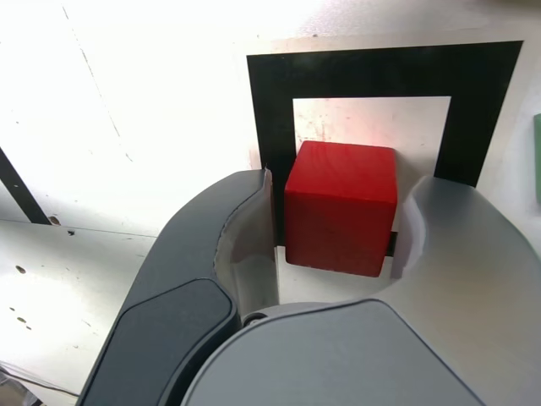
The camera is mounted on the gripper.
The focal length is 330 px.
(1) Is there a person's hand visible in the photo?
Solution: No, no hand is visible.
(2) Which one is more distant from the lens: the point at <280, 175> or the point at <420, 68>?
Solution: the point at <280, 175>
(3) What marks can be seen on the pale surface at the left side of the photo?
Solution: The pale surface has small dark spots and thin scratch-like lines on it.
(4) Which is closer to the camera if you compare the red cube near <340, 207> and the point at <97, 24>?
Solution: the red cube near <340, 207>
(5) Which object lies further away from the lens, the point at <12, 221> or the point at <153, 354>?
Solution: the point at <12, 221>
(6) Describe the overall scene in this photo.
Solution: A grey gripper reaches in from the bottom of the view, with its two fingers on either side of a red block. The block sits over a black square outline on a scuffed white surface. Part of a black strip shows at the left edge and a bit of green at the right edge.
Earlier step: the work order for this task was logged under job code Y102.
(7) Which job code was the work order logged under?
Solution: The work order was logged under job code Y102.
